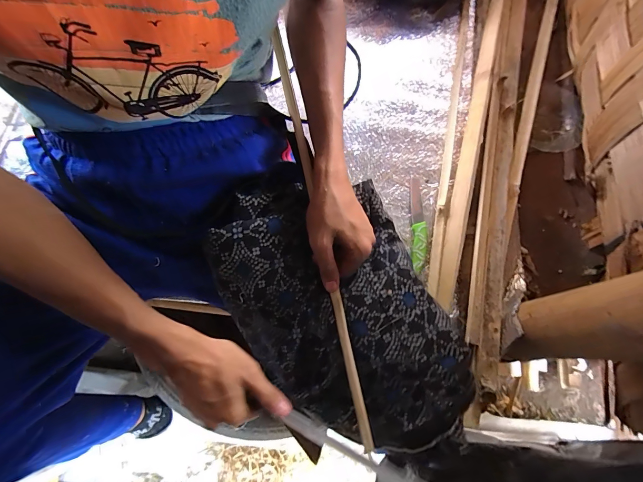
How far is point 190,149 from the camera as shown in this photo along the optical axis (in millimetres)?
342

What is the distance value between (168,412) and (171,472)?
1.104 feet

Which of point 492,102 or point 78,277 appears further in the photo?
point 492,102

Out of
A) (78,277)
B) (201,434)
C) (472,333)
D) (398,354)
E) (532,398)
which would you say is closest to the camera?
(78,277)

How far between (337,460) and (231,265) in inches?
31.55

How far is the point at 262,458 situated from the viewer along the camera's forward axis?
85.9 centimetres

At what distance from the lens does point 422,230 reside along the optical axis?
0.527 metres

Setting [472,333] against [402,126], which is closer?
[472,333]

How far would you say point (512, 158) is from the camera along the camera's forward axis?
0.553 metres

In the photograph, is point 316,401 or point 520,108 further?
point 520,108

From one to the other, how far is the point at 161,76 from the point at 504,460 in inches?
26.32

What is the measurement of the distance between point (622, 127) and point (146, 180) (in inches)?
23.05

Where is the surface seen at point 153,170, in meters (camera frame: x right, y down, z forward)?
(-0.174, -0.073, 0.335)

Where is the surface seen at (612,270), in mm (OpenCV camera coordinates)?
(386, 39, 426)

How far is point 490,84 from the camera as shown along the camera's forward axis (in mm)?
579

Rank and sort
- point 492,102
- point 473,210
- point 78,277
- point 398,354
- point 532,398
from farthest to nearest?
point 532,398
point 492,102
point 473,210
point 398,354
point 78,277

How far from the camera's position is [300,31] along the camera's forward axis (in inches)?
14.32

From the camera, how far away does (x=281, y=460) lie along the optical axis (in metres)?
0.846

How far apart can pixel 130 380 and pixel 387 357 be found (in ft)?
2.709

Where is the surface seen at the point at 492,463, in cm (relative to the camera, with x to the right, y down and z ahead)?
(27.2, 35.5, 51.1)

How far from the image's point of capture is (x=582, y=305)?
1.102 feet

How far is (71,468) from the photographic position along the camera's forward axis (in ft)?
2.964

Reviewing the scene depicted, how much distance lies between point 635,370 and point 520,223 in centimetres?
26.2
